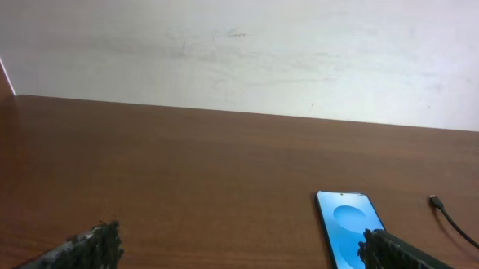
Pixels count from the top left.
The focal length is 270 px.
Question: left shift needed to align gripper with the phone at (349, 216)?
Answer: No.

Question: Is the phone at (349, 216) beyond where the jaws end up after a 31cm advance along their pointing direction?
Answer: No.

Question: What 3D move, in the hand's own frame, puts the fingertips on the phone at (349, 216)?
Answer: 13.4cm to the right / 15.8cm down / 19.6cm forward.

